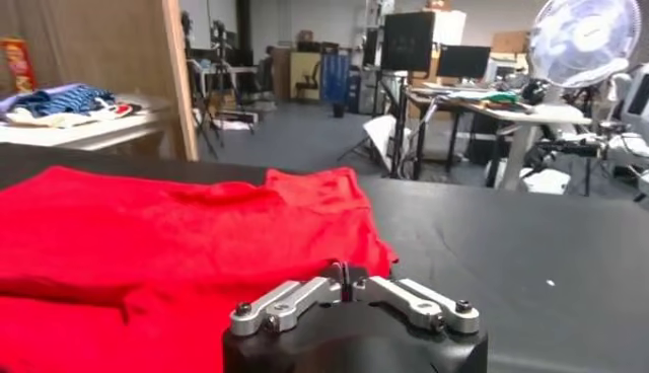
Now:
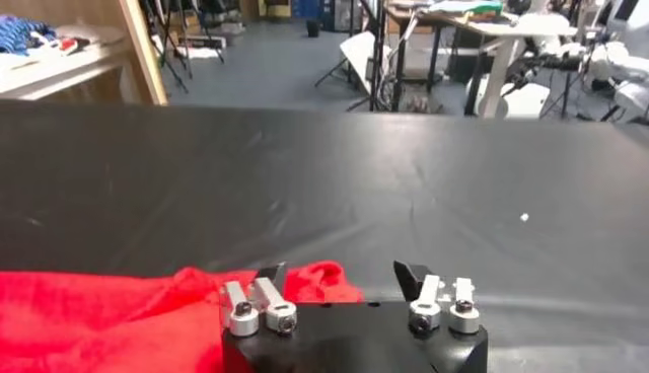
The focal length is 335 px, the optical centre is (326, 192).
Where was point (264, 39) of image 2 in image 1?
[293, 117]
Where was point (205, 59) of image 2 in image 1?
[237, 130]
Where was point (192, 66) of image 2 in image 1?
[224, 136]
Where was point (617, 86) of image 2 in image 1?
[638, 174]
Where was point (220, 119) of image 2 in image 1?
[250, 175]
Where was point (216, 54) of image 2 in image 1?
[248, 127]
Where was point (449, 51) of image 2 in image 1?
[467, 135]
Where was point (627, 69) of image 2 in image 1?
[647, 157]
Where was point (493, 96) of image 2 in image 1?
[512, 178]
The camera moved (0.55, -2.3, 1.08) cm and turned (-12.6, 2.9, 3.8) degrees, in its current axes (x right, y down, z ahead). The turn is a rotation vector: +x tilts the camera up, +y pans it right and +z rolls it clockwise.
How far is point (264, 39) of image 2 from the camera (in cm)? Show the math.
In image 1: (293, 117)
Lens distortion: small
With the camera's turn undone = (293, 117) rotated by (12.6, -2.9, -3.8) degrees = (265, 37)
Shift in y = 37 - 39 = -2 px, too small to triangulate
Depth by eye ≈ 520.8 cm
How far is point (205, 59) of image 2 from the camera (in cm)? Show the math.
In image 1: (237, 130)
Lens distortion: small
With the camera's turn undone = (237, 130) rotated by (12.6, -2.9, -3.8) degrees = (205, 55)
Shift in y = 55 - 59 = -4 px, too small to triangulate
Depth by eye ≈ 417.5 cm
